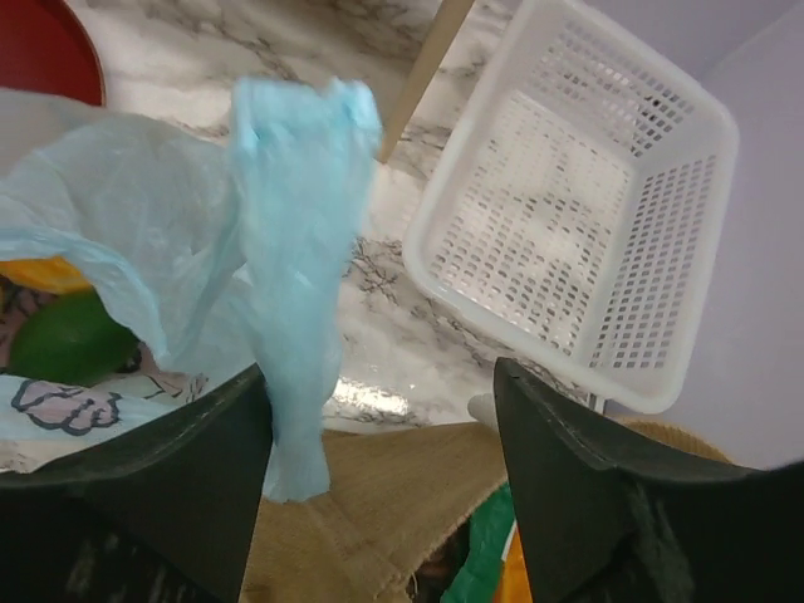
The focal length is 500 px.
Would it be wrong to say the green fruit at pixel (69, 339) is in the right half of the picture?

yes

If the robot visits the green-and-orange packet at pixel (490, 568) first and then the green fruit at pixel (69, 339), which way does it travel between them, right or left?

left

